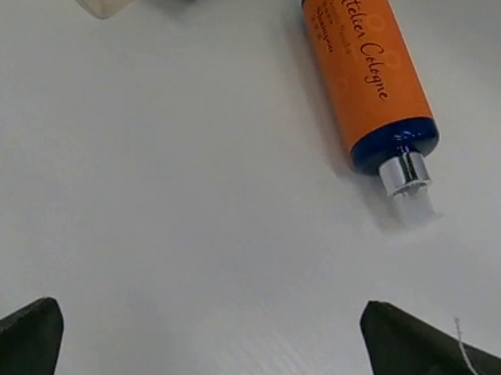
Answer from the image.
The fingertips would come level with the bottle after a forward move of 0.178 m.
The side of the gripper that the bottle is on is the right.
